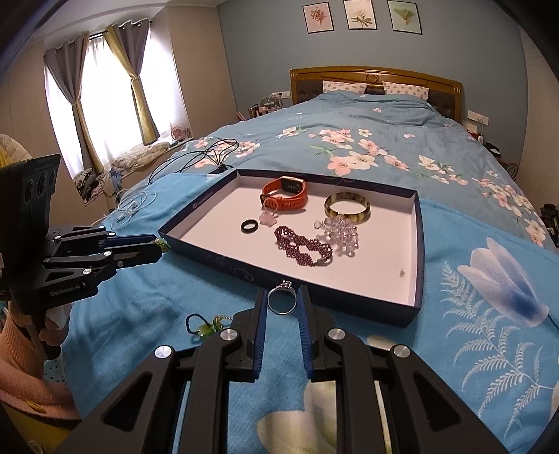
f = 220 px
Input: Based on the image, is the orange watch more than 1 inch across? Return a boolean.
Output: true
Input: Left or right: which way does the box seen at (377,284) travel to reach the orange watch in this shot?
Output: left
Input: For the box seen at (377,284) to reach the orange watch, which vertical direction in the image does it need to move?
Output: up
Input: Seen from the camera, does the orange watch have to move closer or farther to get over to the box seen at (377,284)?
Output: closer
